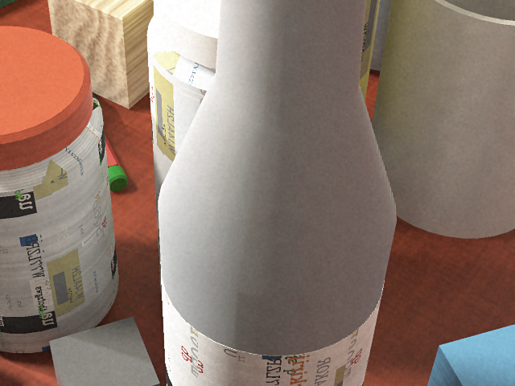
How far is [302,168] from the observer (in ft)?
0.67

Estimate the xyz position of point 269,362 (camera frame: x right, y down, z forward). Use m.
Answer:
(0.003, 0.042, 0.235)

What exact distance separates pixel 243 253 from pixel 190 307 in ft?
0.09

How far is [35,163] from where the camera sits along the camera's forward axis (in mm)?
304

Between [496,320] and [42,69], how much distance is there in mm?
208

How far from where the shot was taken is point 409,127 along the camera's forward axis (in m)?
0.40

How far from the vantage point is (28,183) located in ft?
0.99

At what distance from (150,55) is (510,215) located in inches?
7.66

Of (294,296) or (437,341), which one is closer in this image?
(294,296)

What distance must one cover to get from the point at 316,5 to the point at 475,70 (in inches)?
7.59

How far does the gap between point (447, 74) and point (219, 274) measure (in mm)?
181

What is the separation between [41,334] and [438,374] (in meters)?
0.15

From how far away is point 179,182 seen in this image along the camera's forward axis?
0.731 feet

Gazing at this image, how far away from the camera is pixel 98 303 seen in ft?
1.20

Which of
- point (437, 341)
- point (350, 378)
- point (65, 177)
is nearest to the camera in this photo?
point (350, 378)

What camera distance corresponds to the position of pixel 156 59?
29.3cm

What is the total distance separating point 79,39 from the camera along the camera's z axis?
1.518 ft

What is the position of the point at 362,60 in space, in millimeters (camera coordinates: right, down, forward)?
(42, -53, 376)

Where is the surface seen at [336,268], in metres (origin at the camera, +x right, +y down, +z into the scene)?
(0.018, 0.017, 0.217)

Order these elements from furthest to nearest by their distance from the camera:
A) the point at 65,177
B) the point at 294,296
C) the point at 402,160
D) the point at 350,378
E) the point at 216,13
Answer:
the point at 402,160 > the point at 65,177 > the point at 216,13 > the point at 350,378 > the point at 294,296

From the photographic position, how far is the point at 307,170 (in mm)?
204

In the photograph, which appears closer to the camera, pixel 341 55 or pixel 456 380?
pixel 341 55
